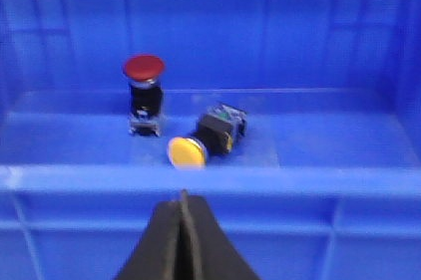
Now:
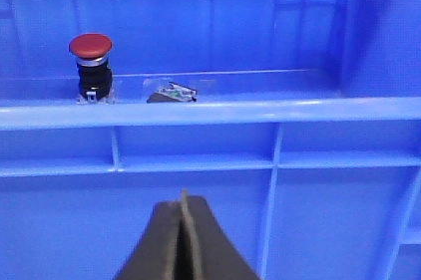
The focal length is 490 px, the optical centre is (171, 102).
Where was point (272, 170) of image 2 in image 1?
[331, 236]
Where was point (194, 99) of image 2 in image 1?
[243, 121]
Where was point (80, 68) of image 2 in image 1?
[132, 89]
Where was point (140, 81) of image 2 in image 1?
[189, 98]
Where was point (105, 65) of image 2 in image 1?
[156, 86]
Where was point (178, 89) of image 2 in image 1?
[227, 110]
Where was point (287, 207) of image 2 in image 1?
[342, 267]
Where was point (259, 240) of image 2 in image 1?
out of view
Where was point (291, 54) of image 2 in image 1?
[345, 74]
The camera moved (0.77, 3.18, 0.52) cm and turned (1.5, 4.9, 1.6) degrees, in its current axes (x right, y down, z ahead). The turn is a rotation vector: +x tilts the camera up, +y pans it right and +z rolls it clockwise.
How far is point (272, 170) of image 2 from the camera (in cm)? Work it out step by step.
Same point in image 1: (331, 236)
Lens distortion: small
Without the rotation = (331, 236) rotated by (-1.5, -4.9, -1.6) degrees = (291, 243)
Shift in y = 243 - 170 = 73 px
Pixels from centre = 243 - 102 = 141 px
Depth = (focal length * move down - pixels from centre * move ahead) / shift = (490 * 3.18 - 141 * 0.52) / 73 = (1558.2 - 73.32) / 73 = 1484.88 / 73 = 20.3 cm
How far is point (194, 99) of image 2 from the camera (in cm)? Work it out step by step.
Same point in image 1: (243, 121)
Lens distortion: small
Without the rotation = (243, 121) rotated by (-1.5, -4.9, -1.6) degrees = (201, 132)
Shift in y = 132 - 99 = 33 px
Pixels from centre = 132 - 102 = 30 px
Depth = (focal length * move down - pixels from centre * move ahead) / shift = (490 * 3.18 - 30 * 0.52) / 33 = (1558.2 - 15.6) / 33 = 1542.6 / 33 = 46.7 cm
